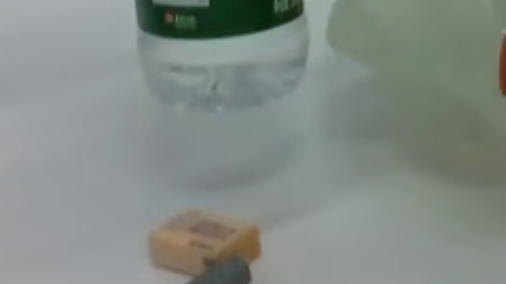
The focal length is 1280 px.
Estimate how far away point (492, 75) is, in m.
0.553
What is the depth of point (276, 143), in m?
0.526
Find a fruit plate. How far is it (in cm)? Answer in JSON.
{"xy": [424, 9], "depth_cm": 56.7}
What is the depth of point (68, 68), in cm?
63.5
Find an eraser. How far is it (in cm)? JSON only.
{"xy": [193, 238], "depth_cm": 43.2}
